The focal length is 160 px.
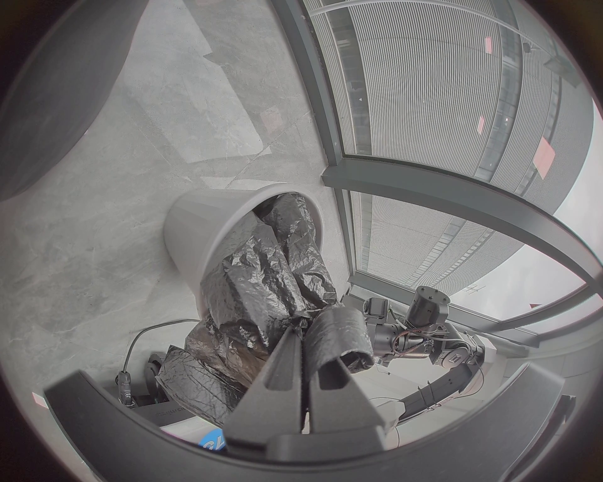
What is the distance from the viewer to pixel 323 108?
1.571 feet

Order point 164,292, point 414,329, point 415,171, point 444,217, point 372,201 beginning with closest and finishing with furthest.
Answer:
point 414,329 < point 164,292 < point 415,171 < point 444,217 < point 372,201

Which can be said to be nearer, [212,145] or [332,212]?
[212,145]

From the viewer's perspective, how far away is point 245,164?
0.372m

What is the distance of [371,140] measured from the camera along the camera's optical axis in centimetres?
57.1

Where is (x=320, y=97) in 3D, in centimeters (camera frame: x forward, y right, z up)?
(44.5, 6.6, 49.7)

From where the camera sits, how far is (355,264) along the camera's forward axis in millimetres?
1704

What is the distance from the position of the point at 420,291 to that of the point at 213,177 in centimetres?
44.4

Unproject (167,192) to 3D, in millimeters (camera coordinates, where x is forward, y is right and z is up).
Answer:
(243, -251, 92)

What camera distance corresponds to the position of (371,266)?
161.5 cm

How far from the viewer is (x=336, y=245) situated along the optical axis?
1143mm

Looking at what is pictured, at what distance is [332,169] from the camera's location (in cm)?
68.4

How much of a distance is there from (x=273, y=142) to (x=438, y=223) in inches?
34.44

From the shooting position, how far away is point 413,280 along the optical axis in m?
1.361

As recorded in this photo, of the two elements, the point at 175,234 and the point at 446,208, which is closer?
the point at 175,234

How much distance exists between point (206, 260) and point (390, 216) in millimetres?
987

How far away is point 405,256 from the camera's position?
112.5 cm

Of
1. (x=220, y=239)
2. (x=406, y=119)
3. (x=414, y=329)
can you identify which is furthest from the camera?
(x=406, y=119)

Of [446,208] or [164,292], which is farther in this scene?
[446,208]

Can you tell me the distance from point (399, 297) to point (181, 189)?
199.3 cm

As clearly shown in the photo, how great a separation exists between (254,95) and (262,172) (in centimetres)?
20.7

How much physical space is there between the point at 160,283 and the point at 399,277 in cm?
176.4

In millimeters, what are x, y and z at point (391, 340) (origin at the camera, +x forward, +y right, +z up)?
(210, 141, -154)
